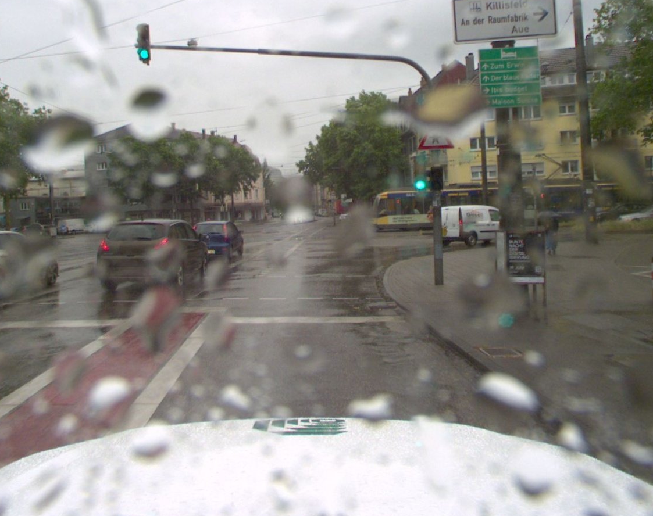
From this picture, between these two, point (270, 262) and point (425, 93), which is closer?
point (425, 93)

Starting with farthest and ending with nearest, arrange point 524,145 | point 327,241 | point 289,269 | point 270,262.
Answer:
point 327,241 → point 270,262 → point 289,269 → point 524,145

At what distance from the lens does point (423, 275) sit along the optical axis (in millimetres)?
15022

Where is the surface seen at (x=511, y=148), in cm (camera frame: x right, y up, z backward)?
(312, 185, -965)

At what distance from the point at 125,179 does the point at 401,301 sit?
69.3m

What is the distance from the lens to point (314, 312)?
368 inches

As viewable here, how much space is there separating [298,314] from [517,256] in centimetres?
383

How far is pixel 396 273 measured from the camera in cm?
1554

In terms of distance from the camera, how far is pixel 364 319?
8845 millimetres

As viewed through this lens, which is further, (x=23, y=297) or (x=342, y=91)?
(x=342, y=91)

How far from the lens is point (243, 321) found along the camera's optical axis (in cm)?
847

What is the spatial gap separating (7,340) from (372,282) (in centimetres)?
813

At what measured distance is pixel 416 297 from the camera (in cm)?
1096

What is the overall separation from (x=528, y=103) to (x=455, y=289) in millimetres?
4543

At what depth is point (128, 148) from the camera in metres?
74.7

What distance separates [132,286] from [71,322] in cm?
312

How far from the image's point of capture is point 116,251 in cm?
1151

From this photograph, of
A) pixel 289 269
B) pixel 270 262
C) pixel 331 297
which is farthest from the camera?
pixel 270 262

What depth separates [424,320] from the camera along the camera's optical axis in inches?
328

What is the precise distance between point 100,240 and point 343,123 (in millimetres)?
61994

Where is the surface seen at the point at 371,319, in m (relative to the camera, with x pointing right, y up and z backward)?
(0.68, -0.91, -8.85)

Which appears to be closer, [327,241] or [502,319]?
[502,319]

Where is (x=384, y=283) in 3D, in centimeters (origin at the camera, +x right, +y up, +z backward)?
(137, -56, -1371)
